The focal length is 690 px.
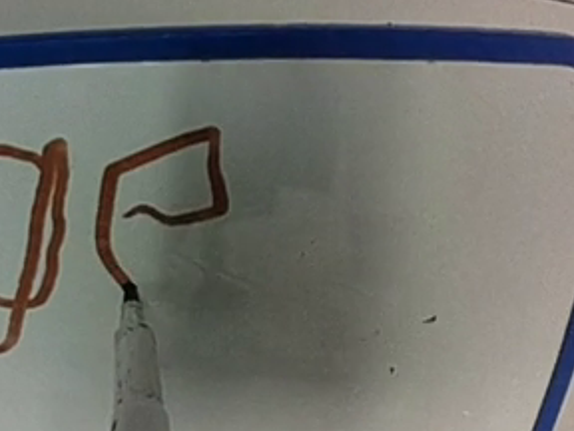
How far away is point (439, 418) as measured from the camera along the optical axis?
0.540ft

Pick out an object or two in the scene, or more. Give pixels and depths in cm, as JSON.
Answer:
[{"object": "glossy blue-framed rectangular whiteboard", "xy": [359, 324], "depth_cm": 14.8}]

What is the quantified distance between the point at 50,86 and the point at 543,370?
0.130 meters

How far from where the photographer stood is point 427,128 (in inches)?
5.04

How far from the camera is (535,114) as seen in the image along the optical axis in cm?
12.8

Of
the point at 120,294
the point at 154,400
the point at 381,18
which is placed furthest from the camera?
the point at 381,18

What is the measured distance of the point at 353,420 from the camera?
0.162 meters

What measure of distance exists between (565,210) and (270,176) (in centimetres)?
6.4

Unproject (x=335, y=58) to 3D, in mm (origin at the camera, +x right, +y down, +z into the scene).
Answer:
(9, -27, 120)

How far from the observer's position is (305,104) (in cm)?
12.3

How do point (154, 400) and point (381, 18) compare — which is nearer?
point (154, 400)

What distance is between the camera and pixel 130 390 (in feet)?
0.378

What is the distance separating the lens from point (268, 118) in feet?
0.407

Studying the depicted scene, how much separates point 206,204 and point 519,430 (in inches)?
4.12

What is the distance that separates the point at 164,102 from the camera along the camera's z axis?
121 mm

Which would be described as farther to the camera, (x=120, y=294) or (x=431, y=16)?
(x=431, y=16)

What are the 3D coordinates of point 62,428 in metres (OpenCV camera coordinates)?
(-0.054, 0.053, 0.157)

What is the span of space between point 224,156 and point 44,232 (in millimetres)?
40
